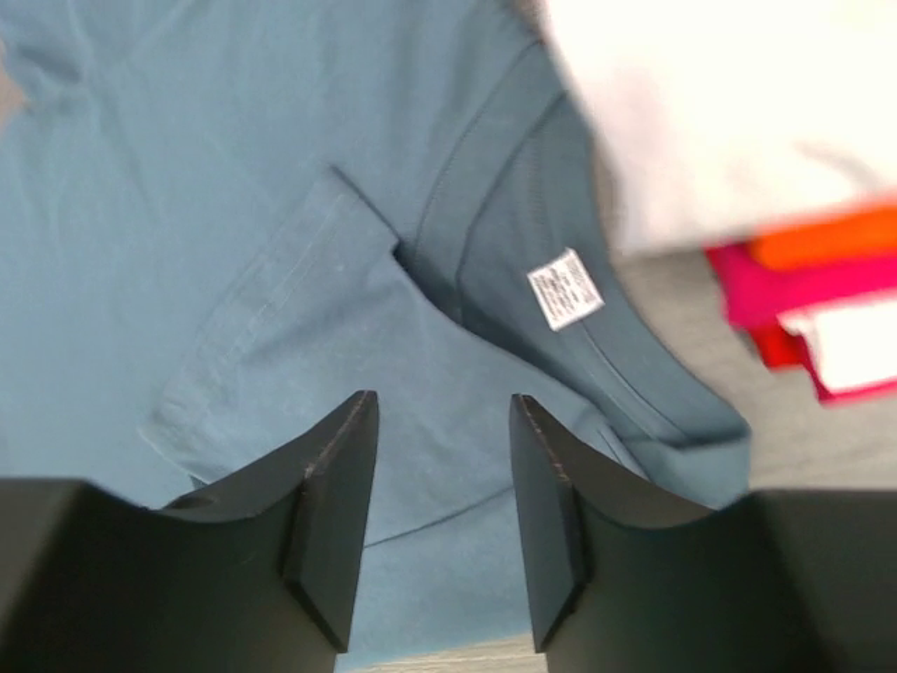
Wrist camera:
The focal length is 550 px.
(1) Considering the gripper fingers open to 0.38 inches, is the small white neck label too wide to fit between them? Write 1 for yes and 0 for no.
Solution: 1
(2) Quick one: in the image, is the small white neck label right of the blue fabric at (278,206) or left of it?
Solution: right
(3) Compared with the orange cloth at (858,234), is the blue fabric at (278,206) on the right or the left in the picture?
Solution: left
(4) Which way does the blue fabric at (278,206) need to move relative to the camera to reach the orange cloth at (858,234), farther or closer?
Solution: closer
